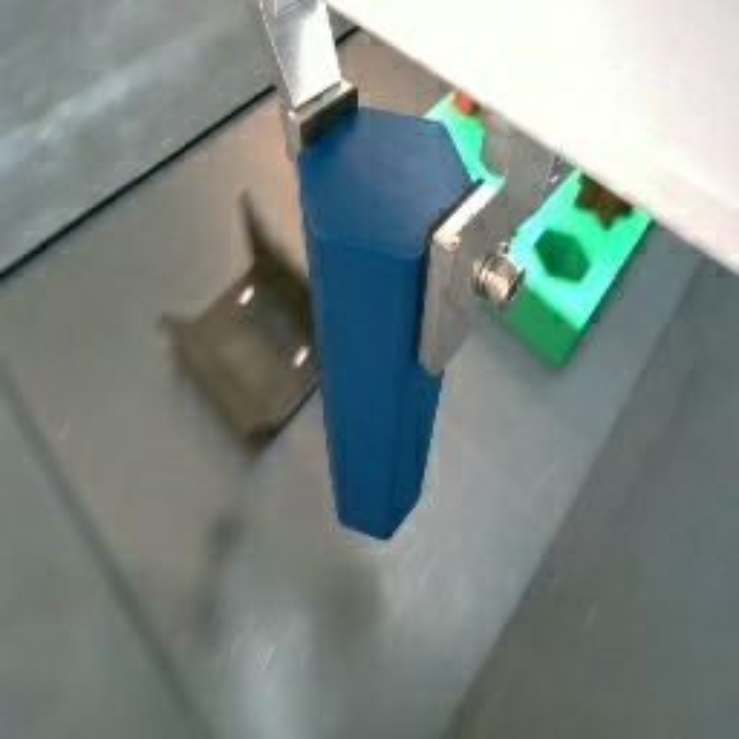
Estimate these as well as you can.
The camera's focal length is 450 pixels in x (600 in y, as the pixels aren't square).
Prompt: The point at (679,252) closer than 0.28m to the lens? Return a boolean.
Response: false

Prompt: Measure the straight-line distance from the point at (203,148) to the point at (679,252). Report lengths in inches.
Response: Roughly 21.3in.

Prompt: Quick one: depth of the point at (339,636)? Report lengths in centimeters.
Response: Maybe 31.9cm.

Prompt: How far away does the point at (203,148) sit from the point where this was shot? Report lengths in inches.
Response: The point at (203,148) sits about 20.9in away.

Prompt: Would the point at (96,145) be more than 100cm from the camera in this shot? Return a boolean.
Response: false

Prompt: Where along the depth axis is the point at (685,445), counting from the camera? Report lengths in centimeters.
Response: It's about 32.9cm away.

